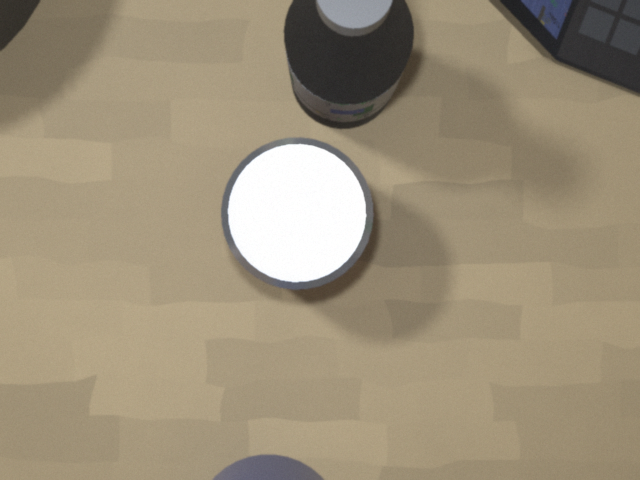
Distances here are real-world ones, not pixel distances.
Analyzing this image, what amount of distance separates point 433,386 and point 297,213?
6.47 inches

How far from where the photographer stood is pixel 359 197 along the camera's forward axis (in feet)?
1.898

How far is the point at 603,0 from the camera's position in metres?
0.677

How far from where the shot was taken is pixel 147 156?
2.259ft

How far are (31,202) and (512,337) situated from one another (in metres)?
0.286

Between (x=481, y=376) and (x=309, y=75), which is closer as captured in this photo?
(x=309, y=75)

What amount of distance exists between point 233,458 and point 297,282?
15.6 cm

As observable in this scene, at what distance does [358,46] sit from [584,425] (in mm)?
298

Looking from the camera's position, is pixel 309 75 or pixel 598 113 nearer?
pixel 309 75

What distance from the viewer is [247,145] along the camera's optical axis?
68.9cm

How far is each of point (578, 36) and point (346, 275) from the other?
0.618ft

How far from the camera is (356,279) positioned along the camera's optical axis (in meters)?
0.688

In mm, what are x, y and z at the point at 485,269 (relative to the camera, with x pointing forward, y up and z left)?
(688, -17, -95)

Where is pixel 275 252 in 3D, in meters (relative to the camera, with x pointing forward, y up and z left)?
(0.578, -0.006, 0.021)

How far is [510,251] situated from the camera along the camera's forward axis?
688 millimetres

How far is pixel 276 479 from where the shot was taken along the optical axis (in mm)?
615

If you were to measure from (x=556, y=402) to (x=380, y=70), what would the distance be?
0.252 meters

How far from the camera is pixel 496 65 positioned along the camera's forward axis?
0.689m

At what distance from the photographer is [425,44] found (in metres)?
0.689

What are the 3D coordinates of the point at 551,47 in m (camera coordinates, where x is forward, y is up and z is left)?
(0.668, 0.107, -0.129)

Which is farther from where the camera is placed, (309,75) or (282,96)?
(282,96)
